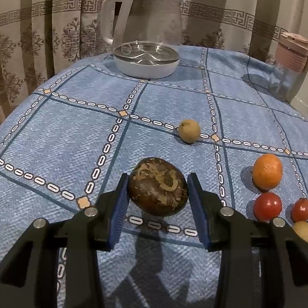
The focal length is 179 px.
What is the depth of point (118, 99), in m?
0.26
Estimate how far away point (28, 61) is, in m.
0.53
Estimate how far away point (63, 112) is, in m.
0.21
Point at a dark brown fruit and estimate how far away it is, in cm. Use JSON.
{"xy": [158, 190], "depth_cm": 10.6}
